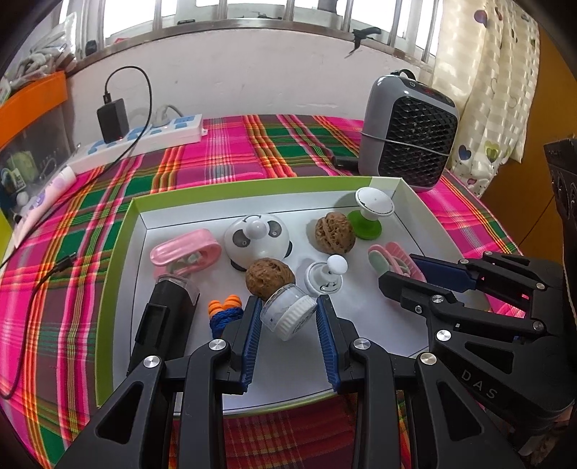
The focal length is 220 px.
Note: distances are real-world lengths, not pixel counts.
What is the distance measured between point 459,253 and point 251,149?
10.38 inches

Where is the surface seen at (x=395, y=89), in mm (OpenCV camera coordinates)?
(100, -146, 152)

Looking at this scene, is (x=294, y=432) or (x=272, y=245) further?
(x=272, y=245)

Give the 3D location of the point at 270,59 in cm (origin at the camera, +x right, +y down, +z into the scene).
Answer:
(-3.8, -38.8, 34.4)

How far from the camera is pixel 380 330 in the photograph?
128 mm

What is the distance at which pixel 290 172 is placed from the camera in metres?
0.236

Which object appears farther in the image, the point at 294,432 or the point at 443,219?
the point at 443,219

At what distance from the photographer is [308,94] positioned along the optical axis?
16.69 inches

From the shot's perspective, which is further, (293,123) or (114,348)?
(293,123)

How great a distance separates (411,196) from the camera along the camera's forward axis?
0.178 m

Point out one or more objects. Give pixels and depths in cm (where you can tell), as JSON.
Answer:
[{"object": "clear cap", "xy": [190, 286]}, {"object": "plaid cloth", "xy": [230, 151], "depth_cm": 26.6}]

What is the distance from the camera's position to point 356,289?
14.7 cm

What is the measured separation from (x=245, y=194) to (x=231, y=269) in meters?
0.058

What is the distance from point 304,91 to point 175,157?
1.120 ft

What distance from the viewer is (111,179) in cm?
21.4

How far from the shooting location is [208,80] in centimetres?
34.5

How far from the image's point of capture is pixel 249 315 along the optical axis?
0.321ft

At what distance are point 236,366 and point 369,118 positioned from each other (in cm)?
22.9
